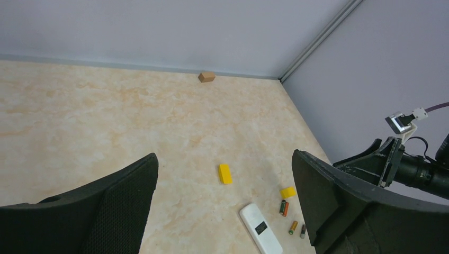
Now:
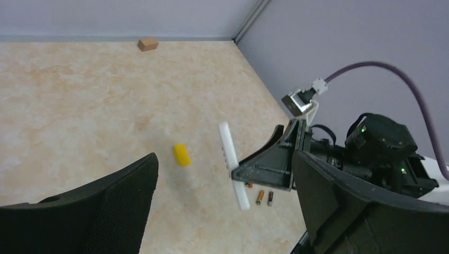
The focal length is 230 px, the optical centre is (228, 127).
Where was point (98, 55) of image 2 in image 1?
[167, 82]
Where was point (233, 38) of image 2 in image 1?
[279, 78]
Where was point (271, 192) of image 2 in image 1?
[304, 225]
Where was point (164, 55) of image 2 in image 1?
[219, 87]
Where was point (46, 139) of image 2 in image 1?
[123, 143]
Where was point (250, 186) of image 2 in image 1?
[284, 214]
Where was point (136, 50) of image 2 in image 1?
[197, 81]
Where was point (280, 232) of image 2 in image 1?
out of view
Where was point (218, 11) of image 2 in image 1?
[269, 54]
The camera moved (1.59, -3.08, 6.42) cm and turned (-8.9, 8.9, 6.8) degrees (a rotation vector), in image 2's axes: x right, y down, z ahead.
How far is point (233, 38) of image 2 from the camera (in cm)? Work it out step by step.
Match in image 1: (279, 78)
Lens distortion: small
Without the rotation = (279, 78) rotated by (8.9, -8.9, -6.8) degrees = (236, 37)
Shift in x = 236 - 233 = 3 px, too small to triangulate
Depth ~ 99.9 cm
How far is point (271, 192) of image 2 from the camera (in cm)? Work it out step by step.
Match in image 1: (304, 225)
Lens distortion: small
Without the rotation = (304, 225) rotated by (8.9, -8.9, -6.8) degrees = (271, 176)
Shift in y = 176 - 192 = -16 px
Pixels from centre = 176 - 127 = 49 px
Depth = (focal length * move down - pixels from centre * move ahead) / shift = (230 * (-3.08) - 49 * 6.42) / (-16) = (-708.4 - 314.58) / (-16) = -1022.98 / (-16) = 63.9 cm
